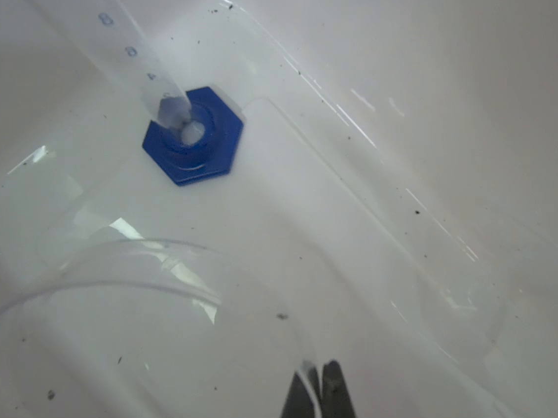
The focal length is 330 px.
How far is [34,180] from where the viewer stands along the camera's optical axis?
0.507ft

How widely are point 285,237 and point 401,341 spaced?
0.229 feet

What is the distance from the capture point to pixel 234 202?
154 millimetres

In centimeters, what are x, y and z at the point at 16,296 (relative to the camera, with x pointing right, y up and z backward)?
(-10.6, -3.3, -15.0)

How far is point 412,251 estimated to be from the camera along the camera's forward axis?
0.499 ft

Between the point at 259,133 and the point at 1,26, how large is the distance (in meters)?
0.092

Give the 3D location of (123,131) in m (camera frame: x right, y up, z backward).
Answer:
(-0.069, 0.033, -0.156)

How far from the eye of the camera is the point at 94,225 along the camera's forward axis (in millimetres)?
154

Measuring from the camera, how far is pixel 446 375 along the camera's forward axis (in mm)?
149

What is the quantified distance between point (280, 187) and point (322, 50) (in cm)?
6.3

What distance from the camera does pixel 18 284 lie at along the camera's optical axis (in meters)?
0.152

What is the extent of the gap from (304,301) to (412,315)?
51 mm

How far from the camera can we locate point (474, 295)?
149 millimetres

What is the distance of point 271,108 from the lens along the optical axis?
15.7cm

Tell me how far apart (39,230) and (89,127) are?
1.81 inches

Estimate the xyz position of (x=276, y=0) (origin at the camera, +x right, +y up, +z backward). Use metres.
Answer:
(0.000, 0.089, -0.148)

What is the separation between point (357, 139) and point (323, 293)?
6.9 centimetres

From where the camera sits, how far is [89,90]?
154 millimetres
